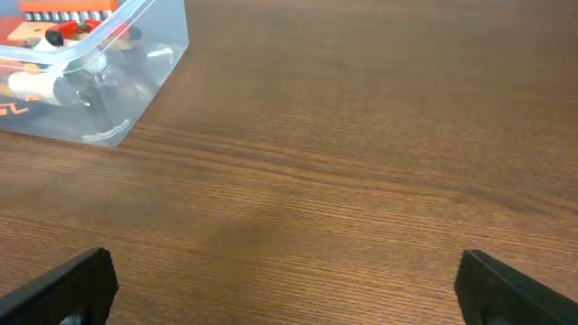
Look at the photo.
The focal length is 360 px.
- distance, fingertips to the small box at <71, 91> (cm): 23
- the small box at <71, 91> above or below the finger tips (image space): above
